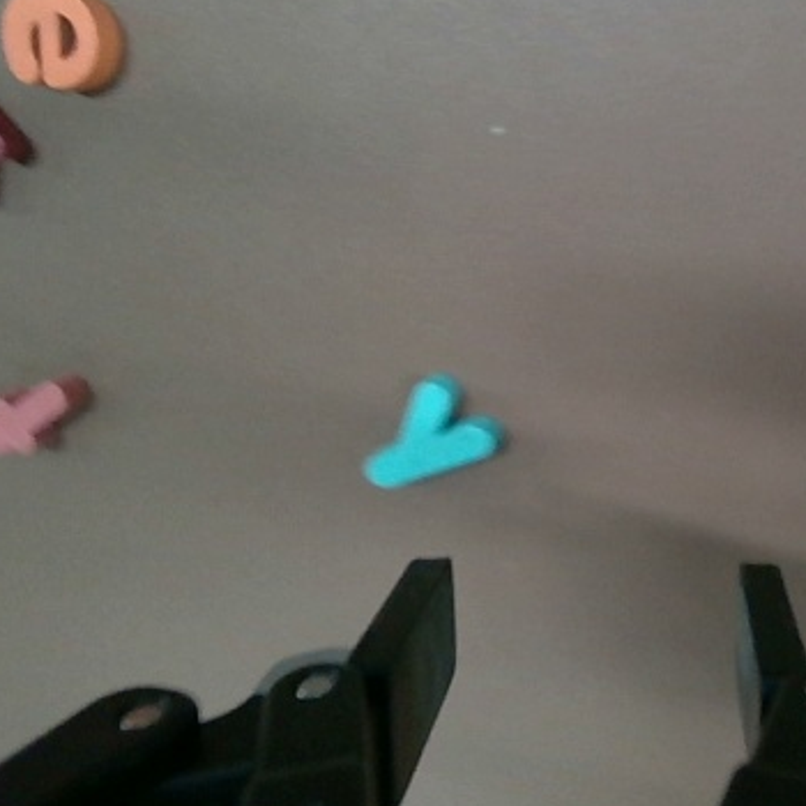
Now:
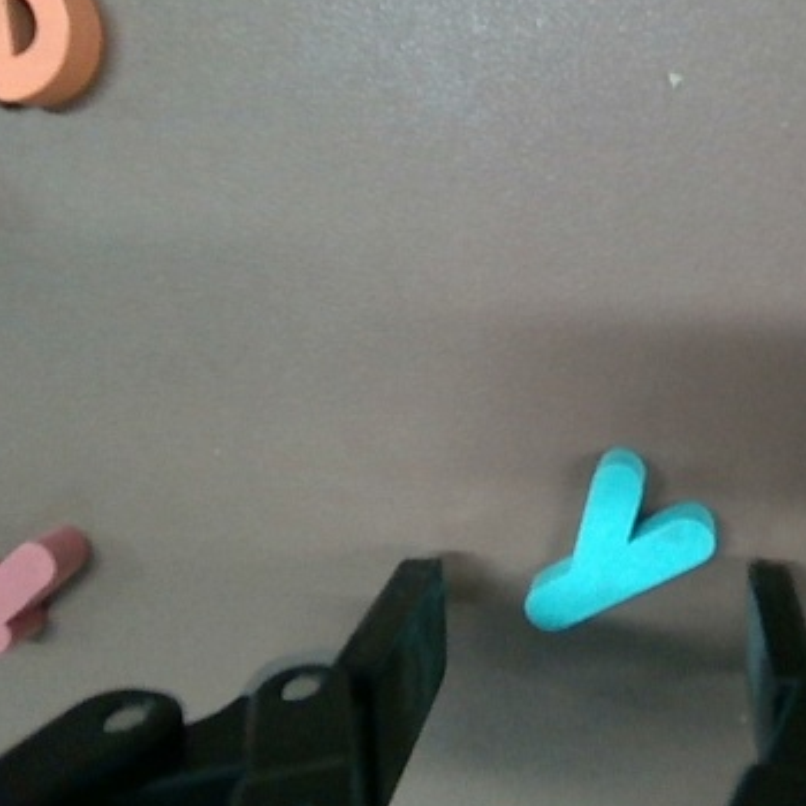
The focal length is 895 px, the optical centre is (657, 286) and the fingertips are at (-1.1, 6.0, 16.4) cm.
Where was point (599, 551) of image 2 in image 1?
[417, 440]
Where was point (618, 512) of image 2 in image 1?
[432, 416]
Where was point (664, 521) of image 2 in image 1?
[463, 426]
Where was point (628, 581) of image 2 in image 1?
[437, 462]
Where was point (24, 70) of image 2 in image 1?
[67, 68]
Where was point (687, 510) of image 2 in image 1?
[480, 421]
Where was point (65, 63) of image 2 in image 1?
[95, 66]
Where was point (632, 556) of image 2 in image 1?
[439, 446]
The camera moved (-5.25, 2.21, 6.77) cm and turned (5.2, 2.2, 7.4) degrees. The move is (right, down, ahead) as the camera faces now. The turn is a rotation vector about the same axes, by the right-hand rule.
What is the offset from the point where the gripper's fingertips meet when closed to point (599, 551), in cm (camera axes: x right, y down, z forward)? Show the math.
Match in image 1: (417, 440)
Lens distortion: small
Without the rotation = (417, 440) rotated by (-5.2, -2.2, -7.4) degrees = (402, 560)
Disparity in x = 402 - 599 = -197 px
Pixels from centre = 402 - 657 = -255 px
Depth = (focal length * move right - pixels from centre * move ahead) / disparity = (895 * (-5.25) - (-255) * 6.77) / (-197) = (-4698.75 - (-1726.35)) / (-197) = -2972.4 / (-197) = 15.1 cm
Right of the camera = (x - centre x) * depth / focal length = (599 - 657) * 15.1 / 895 = -1.0 cm
Down from the camera = (y - centre y) * depth / focal length = (551 - 286) * 15.1 / 895 = 4.5 cm
From the fingertips = (right, down, depth) - fingertips = (-1.0, 4.5, 15.1) - (-1.1, 6.0, 16.4) = (0.1, -1.5, -1.3) cm
Between the fingers? maybe
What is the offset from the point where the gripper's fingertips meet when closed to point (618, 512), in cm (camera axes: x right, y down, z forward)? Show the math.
Match in image 1: (432, 416)
Lens distortion: small
Without the rotation = (432, 416) rotated by (-5.2, -2.2, -7.4) degrees = (415, 533)
Disparity in x = 415 - 618 = -203 px
Pixels from centre = 415 - 657 = -242 px
Depth = (focal length * move right - pixels from centre * move ahead) / disparity = (895 * (-5.25) - (-242) * 6.77) / (-203) = (-4698.75 - (-1638.34)) / (-203) = -3060.41 / (-203) = 15.1 cm
Right of the camera = (x - centre x) * depth / focal length = (618 - 657) * 15.1 / 895 = -0.7 cm
Down from the camera = (y - centre y) * depth / focal length = (512 - 286) * 15.1 / 895 = 3.8 cm
From the fingertips = (right, down, depth) - fingertips = (-0.7, 3.8, 15.1) - (-1.1, 6.0, 16.4) = (0.4, -2.2, -1.3) cm
Between the fingers? no
